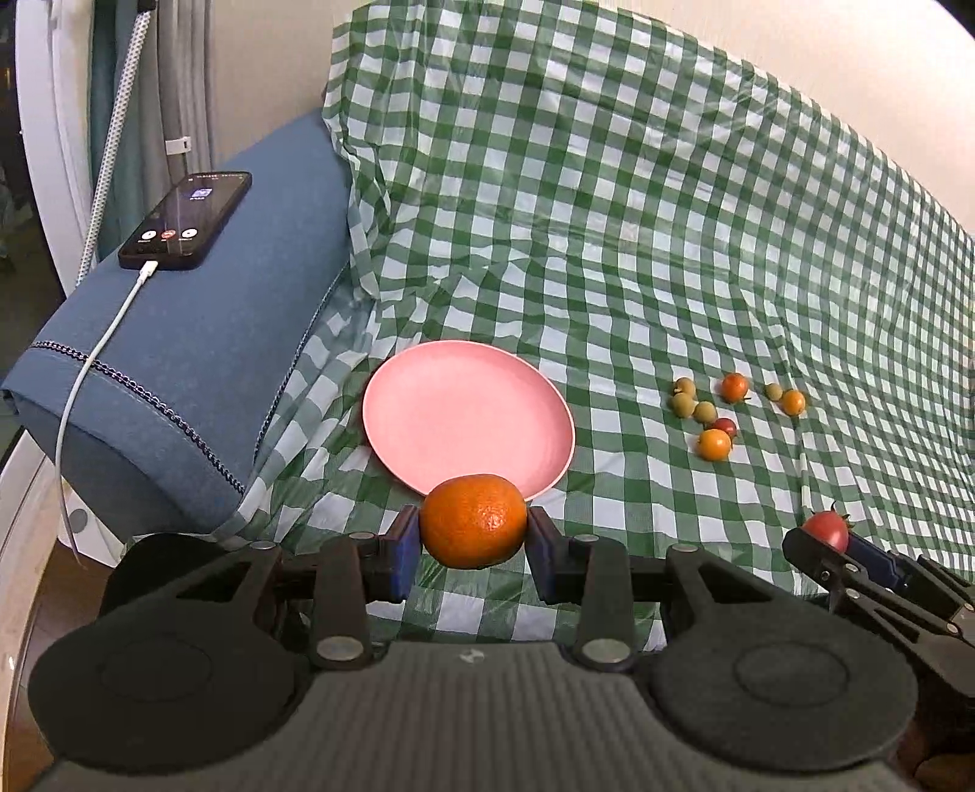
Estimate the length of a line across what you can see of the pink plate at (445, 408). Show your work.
Actual size ≈ 19.8 cm
Opposite edges: (362, 414), (572, 424)
Apparent size = √((572 − 362)² + (424 − 414)²) = 210 px
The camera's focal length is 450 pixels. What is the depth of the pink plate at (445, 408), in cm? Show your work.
Depth = focal length × actual size ÷ apparent size = 450 × 19.8 ÷ 210 = 42.4 cm
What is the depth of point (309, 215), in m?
0.40
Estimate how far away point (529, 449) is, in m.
0.42
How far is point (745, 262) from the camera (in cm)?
69.8
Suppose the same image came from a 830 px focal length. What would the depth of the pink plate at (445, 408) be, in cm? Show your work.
Depth = focal length × actual size ÷ apparent size = 830 × 19.8 ÷ 210 = 78.3 cm
